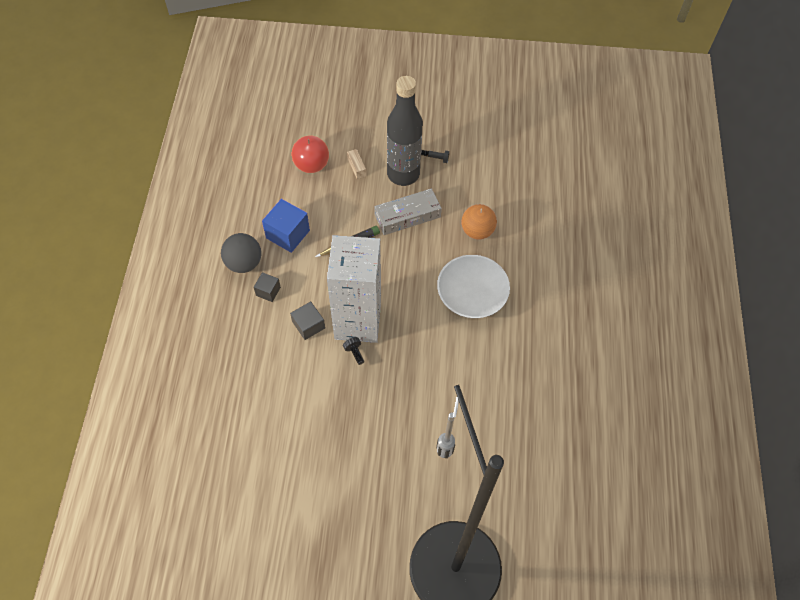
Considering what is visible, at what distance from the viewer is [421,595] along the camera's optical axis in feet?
3.768

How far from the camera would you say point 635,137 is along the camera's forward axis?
1556mm

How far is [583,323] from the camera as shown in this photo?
53.87 inches

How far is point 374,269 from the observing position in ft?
3.871

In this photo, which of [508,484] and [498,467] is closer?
[498,467]

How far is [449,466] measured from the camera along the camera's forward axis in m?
1.250

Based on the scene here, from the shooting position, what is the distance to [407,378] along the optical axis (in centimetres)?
131.7

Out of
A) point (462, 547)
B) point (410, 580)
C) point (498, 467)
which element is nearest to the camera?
point (498, 467)

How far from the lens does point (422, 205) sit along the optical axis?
144.0 cm

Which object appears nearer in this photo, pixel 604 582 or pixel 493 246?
pixel 604 582

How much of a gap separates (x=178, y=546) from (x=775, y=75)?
3.828ft

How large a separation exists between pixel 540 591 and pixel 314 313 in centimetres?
53.8

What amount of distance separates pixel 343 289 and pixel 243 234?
266 mm

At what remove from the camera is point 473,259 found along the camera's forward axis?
4.590 ft

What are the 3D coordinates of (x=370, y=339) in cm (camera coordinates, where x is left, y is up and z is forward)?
(4.7, -6.4, 133.6)

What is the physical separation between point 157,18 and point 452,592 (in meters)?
2.265

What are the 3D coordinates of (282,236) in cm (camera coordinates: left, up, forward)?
(19.7, 10.6, 139.2)

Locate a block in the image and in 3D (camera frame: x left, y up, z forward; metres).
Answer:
(286, 225), at (0.189, 0.124, 1.386)
